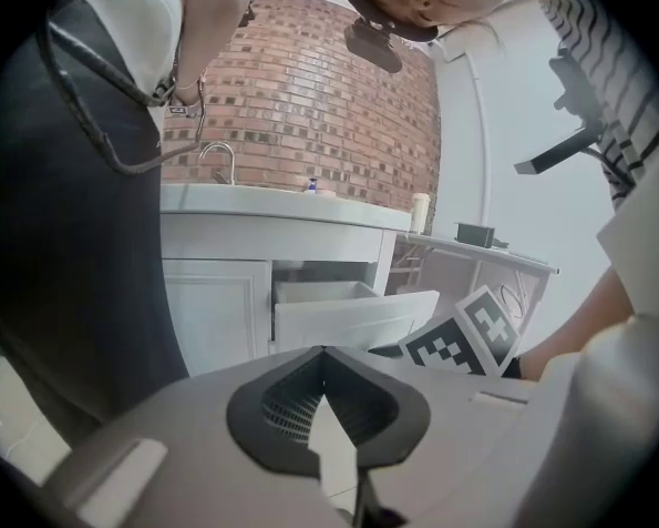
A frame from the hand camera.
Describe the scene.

A wide-angle view shows a white cabinet with a counter and curved faucet in front of a brick wall, with one drawer pulled open. People stand close on both sides, and black-and-white patterned markers are visible near the right. A side table with a dark box on it stands against a pale wall.

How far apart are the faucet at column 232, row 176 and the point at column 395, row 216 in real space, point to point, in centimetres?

63.6 cm

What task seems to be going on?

Possibly opening or closing a drawer

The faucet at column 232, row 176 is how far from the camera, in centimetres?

57.7 cm

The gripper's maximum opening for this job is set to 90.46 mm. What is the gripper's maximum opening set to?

The maximum opening is set to 90.46 mm.

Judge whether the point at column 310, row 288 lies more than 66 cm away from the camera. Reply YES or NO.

NO

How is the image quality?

Slightly soft, with wide-angle distortion

